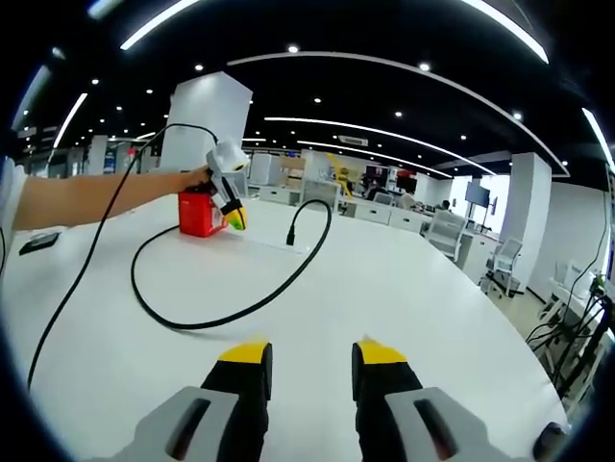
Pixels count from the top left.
Is the spot at pixel (341, 343) more distant from the camera than 0.09 m?
yep
Estimate depth: the spot at pixel (366, 207). Give it in meters. Use a full sentence.
Seen from the camera, the spot at pixel (366, 207) lies at a depth of 2.20 m.
The spot at pixel (230, 124): less than 1.1 m from camera?
nope
